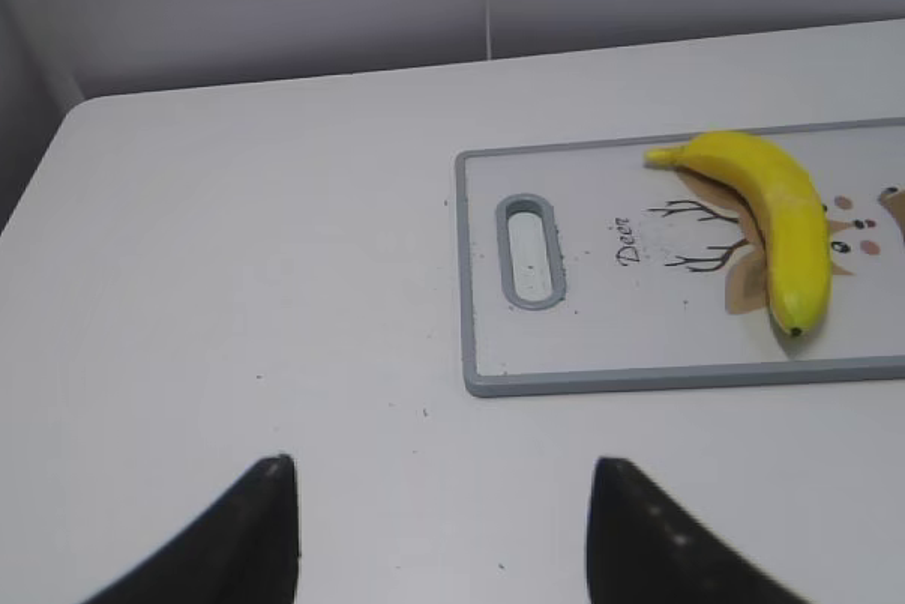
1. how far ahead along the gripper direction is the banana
35.3cm
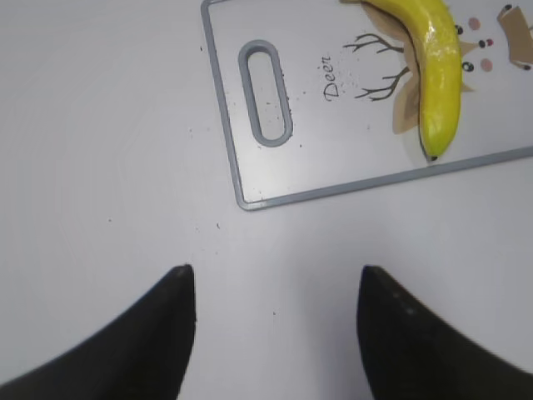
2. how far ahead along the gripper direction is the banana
29.5cm
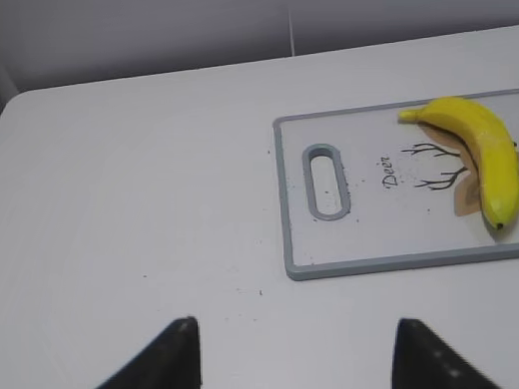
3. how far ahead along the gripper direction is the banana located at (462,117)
39.9cm
